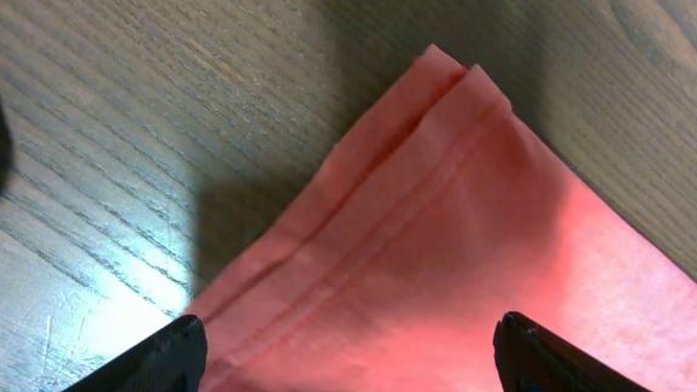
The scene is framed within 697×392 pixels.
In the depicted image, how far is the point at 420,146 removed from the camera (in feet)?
0.45

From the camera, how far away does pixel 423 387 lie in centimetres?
14.3

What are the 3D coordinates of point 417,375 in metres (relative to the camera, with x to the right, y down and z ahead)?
(0.025, 0.066, 0.142)

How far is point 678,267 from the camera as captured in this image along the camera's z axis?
0.538 feet

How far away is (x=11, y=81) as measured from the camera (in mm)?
111

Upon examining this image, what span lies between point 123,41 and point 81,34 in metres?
0.01

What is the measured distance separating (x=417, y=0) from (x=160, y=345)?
0.13m

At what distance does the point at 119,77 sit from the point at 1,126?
1.37 inches

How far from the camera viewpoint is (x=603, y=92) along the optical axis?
0.15 meters

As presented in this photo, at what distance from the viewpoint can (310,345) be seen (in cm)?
13.4

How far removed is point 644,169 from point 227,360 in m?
0.17

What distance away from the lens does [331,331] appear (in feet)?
0.44

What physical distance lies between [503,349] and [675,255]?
0.12 m

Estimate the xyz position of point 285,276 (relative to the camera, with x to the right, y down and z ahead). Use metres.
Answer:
(-0.021, 0.027, 0.131)

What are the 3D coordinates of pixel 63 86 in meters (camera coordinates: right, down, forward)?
(-0.083, -0.032, 0.114)

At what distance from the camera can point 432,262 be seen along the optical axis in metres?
0.14

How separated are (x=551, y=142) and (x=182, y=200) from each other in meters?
0.13

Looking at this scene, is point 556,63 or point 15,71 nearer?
point 15,71

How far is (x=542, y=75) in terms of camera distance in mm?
145
